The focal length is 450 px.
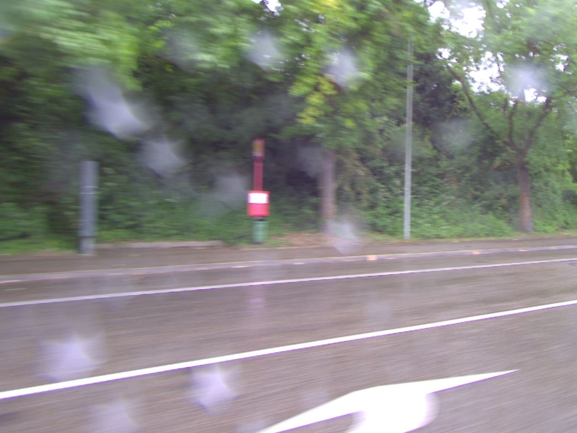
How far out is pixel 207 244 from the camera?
1488cm

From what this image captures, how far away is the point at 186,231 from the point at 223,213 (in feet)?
7.13

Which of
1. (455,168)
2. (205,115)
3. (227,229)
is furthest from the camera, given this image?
(455,168)

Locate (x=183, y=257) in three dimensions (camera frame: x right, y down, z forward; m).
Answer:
(-2.55, 0.97, 11.58)

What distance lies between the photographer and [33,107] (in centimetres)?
1487

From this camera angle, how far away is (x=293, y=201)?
18.9 metres

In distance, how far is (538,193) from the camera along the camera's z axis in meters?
23.3

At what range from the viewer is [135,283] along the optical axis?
569 inches

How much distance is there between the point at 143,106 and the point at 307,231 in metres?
9.36

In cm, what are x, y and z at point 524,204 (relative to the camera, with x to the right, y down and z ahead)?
(1137, -53, 2035)

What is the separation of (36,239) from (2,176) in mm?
2068

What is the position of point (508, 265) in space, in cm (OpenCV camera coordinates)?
(521, 111, 1009)

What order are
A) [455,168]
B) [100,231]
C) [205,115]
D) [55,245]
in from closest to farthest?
[55,245] < [100,231] < [205,115] < [455,168]

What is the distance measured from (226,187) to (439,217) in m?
9.02

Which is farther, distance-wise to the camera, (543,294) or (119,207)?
(119,207)

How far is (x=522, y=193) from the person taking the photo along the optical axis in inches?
802

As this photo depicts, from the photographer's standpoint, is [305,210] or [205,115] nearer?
[305,210]

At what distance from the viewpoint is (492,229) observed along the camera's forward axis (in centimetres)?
1954

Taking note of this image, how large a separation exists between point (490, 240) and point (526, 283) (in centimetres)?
953

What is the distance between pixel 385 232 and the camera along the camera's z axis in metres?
17.4

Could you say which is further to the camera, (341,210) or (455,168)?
(455,168)

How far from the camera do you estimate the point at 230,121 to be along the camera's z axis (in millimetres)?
18031

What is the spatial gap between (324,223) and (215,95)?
934cm
